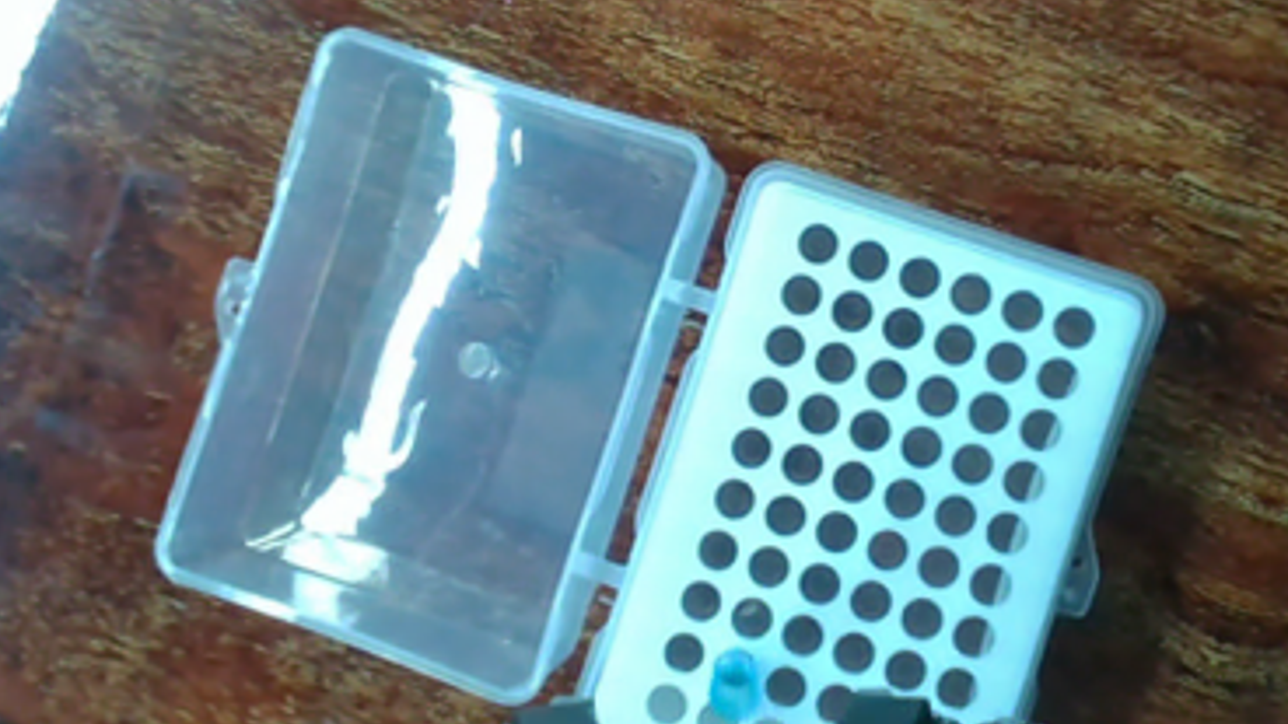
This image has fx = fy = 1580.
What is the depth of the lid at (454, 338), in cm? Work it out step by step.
Real size ≈ 12.8 cm
Endpoints: (358, 645), (533, 92)
Apparent size = √((533 - 358)² + (645 - 92)²) = 580 px
Depth = focal length × real size / apparent size = 1580 × 12.8 / 580 = 34.9 cm
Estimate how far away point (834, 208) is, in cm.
30.8
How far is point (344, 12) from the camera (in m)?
0.37
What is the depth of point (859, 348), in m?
0.31
